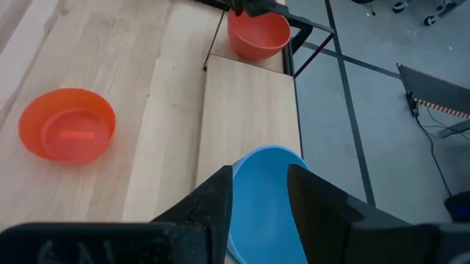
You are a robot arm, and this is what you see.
Along where the gripper points, the separation between its tips and the orange bowl at (x=67, y=119) is twenty-seven centimetres.
The horizontal offset in the image from the tool tip to the orange bowl at (x=67, y=119) is twenty-eight centimetres left.
Going by the hand-eye camera, the hand must shift toward the blue bowl at (x=263, y=235) down.
To center on the blue bowl at (x=263, y=235), the arm must translate right.
